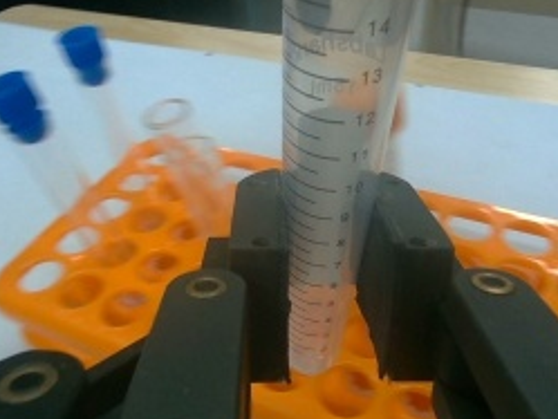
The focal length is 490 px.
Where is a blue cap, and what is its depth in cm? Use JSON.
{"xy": [81, 39], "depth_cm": 18.6}
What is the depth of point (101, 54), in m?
0.190
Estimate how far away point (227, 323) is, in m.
0.064
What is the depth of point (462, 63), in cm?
46.0
